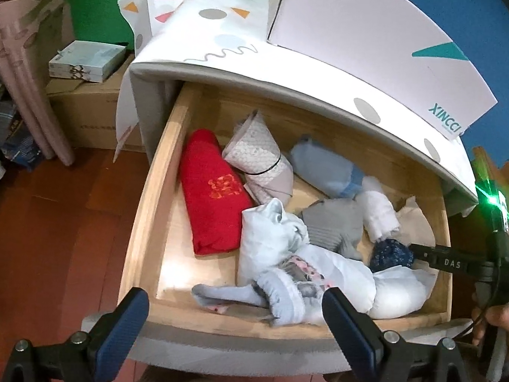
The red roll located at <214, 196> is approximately 6.3 cm in width.
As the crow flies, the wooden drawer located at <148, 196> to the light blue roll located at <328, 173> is 21.8 cm.
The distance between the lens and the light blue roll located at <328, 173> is 27.6 cm.
